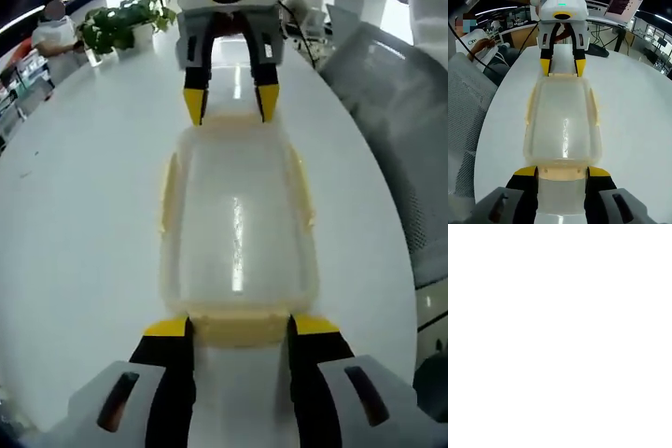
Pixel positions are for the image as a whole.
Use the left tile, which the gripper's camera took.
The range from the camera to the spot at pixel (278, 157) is 0.183 m.
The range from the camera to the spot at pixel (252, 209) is 0.160 m.
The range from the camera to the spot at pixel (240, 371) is 0.109 m.
